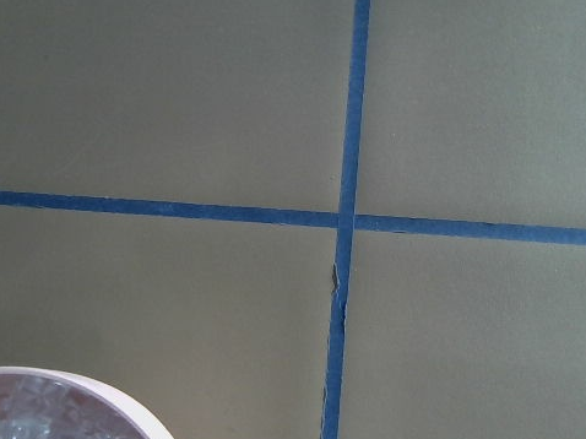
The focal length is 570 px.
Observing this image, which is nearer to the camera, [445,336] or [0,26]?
[445,336]

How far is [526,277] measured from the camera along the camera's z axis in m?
0.359

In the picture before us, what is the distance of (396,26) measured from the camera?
1.255 feet

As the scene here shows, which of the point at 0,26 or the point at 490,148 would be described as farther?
the point at 0,26

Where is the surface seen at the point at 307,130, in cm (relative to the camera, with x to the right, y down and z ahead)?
(0.9, -5.9, 38.1)

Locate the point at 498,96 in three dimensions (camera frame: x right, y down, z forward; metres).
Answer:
(0.132, -0.079, 0.372)

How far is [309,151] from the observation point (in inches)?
14.92

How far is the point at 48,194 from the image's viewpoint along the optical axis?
0.391 m

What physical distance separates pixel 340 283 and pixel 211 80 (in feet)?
0.538

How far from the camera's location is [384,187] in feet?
1.221

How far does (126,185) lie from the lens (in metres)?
0.387

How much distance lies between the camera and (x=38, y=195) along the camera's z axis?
39.2 centimetres

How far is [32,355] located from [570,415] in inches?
13.76

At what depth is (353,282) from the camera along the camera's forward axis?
36.7 centimetres

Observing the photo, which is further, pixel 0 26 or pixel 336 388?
pixel 0 26

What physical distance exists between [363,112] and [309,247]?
0.316 ft

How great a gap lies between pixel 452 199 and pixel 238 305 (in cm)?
15.5

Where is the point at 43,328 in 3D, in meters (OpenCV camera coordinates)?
(-0.171, 0.074, 0.381)

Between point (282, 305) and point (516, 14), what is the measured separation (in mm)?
244

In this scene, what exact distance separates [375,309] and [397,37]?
0.180 metres

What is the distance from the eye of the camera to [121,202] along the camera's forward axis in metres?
0.386
